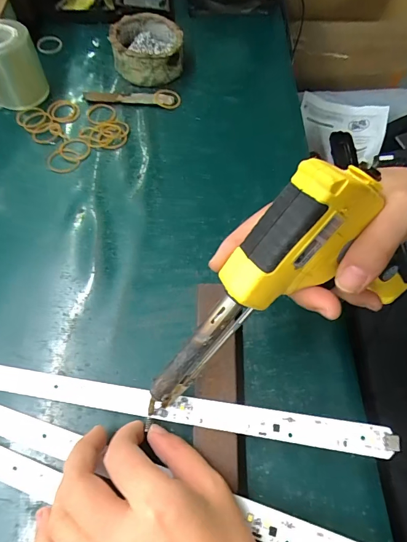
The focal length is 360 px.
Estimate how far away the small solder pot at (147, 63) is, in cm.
42.4
